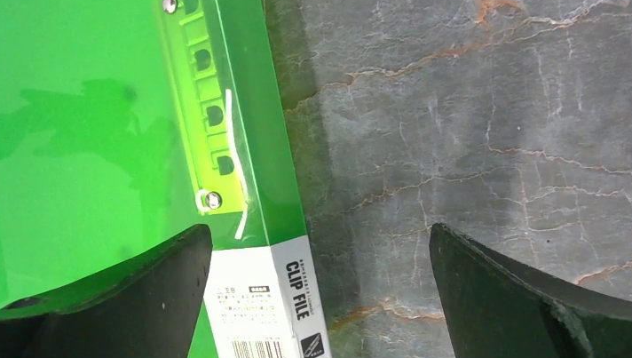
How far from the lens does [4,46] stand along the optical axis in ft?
0.706

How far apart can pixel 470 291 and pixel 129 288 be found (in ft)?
0.290

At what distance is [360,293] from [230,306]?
0.068 meters

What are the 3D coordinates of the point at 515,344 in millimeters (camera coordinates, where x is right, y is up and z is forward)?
(43, -36, 81)

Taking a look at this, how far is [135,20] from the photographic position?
180 mm

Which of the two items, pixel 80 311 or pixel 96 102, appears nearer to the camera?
pixel 80 311

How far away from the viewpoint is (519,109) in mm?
171

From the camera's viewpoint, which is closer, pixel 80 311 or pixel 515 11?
pixel 80 311

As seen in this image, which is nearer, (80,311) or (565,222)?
(80,311)

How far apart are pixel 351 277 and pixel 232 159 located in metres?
0.089

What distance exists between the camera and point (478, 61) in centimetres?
17.1

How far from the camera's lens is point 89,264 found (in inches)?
8.68

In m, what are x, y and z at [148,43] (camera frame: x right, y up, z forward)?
(-0.077, 0.063, 0.179)

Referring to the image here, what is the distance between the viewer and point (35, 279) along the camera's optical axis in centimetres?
24.0

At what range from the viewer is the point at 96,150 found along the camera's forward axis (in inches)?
8.04

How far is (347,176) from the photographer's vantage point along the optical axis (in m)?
0.194

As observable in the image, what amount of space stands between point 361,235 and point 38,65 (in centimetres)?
19.5

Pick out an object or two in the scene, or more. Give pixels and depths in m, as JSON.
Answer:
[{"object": "green clip file", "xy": [83, 106], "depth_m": 0.202}]
